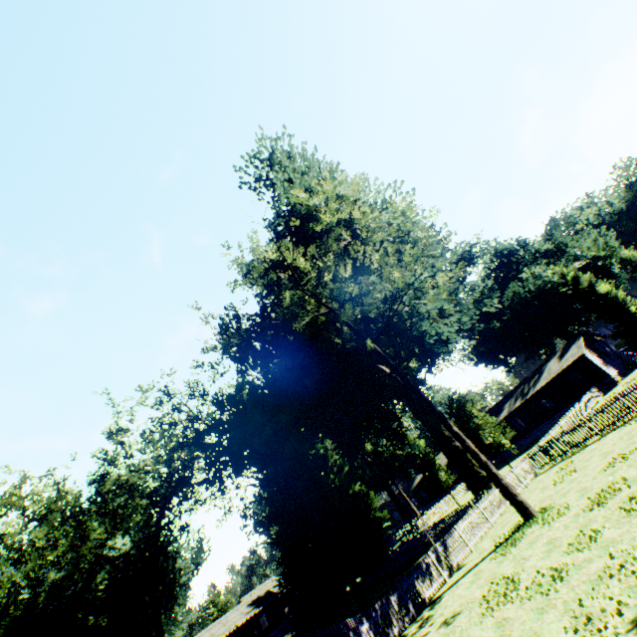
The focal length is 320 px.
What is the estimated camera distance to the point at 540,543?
11.4m

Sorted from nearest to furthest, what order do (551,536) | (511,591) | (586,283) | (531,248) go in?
(511,591), (551,536), (586,283), (531,248)

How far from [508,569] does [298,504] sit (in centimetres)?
2374

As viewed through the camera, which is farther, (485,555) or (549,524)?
(485,555)

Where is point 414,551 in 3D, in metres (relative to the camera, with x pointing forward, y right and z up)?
(27.64, 8.34, -20.26)

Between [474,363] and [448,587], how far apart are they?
48.1 metres

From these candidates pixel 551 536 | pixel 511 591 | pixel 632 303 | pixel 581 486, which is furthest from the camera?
pixel 632 303

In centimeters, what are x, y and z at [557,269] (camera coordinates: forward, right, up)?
(4638, 3485, 717)

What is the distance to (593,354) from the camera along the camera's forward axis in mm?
38656

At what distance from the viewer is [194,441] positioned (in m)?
21.4

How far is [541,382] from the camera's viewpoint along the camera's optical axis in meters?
40.8

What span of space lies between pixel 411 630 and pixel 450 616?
8.30 feet

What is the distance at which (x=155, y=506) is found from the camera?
1272 inches

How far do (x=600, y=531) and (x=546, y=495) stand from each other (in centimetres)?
849

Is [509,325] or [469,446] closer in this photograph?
[469,446]

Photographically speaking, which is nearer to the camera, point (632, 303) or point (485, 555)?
point (485, 555)

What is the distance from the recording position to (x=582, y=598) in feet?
23.4

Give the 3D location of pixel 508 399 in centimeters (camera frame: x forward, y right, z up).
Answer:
(4741, 2822, -1207)

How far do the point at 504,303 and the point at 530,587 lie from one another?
169ft

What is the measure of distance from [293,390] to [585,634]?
1915 cm

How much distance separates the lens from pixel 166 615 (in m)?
39.0

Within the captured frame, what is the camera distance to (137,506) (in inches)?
1096

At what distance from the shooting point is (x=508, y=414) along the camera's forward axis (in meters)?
45.1
